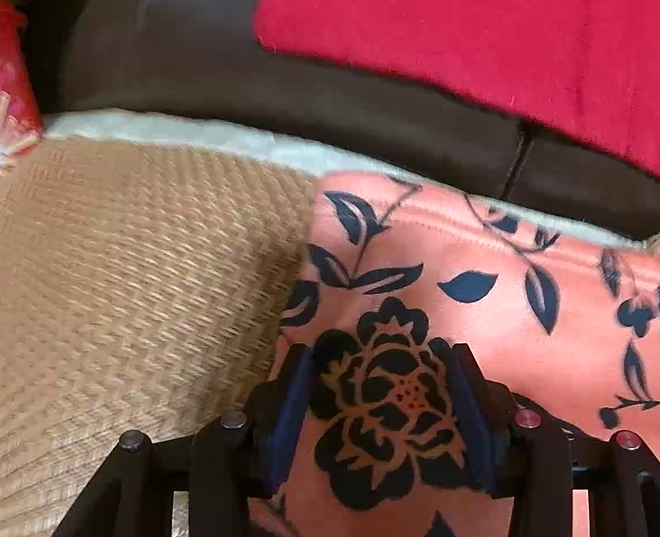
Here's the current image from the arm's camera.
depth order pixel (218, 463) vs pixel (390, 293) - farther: pixel (390, 293)
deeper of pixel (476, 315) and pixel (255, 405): pixel (476, 315)
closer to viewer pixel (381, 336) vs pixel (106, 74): pixel (381, 336)
